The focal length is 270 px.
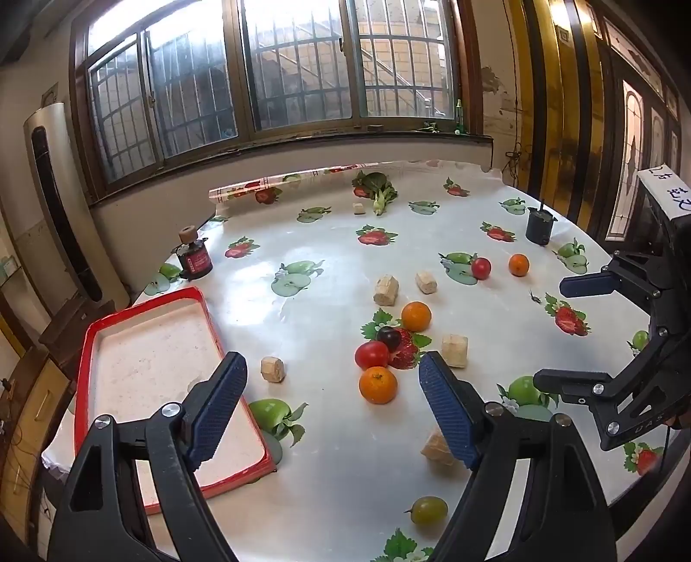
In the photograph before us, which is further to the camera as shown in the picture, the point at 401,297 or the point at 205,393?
the point at 401,297

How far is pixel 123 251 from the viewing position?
1.619 metres

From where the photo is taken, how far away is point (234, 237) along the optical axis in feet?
1.877

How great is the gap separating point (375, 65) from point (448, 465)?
5.754 ft

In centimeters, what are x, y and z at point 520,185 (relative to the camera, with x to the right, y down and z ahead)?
(115.8, -60.2, 125.6)

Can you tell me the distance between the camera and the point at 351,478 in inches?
6.90

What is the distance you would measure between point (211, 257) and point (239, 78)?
130.4cm

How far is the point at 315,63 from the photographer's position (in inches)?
45.84

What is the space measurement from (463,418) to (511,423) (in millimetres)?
17

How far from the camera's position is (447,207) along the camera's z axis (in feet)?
1.947

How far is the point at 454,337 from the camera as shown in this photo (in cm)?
24.2

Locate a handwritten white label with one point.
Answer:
(663, 190)

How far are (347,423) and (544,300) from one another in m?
0.329

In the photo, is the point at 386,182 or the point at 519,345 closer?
the point at 519,345

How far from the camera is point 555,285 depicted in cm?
32.3

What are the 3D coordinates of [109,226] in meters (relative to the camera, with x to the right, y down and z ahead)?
(-1.714, -0.437, 1.482)

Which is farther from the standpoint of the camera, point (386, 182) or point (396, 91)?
point (396, 91)

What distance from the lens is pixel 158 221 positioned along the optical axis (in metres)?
1.512
